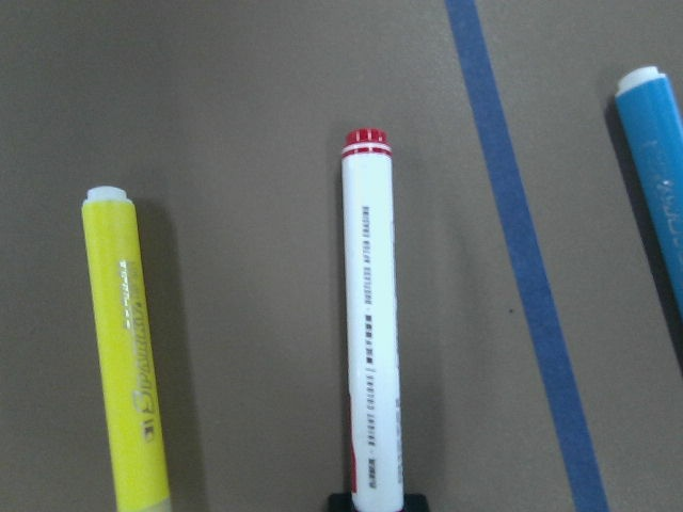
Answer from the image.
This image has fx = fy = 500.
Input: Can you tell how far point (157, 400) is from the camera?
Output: 15.5 cm
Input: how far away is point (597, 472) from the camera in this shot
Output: 15.2 cm
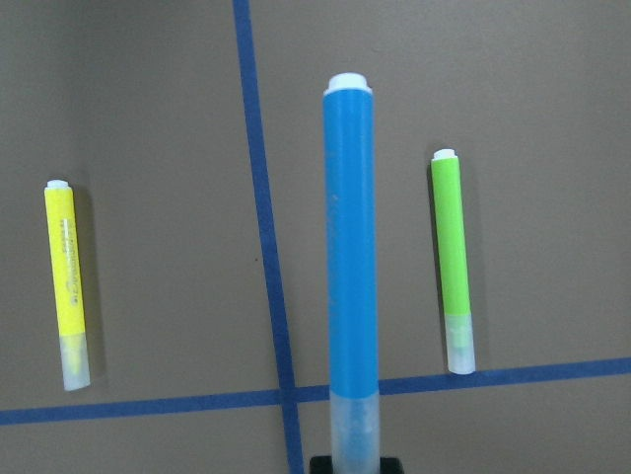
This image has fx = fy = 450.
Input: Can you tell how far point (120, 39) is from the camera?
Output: 28.7 cm
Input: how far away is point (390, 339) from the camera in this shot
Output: 28.0 cm
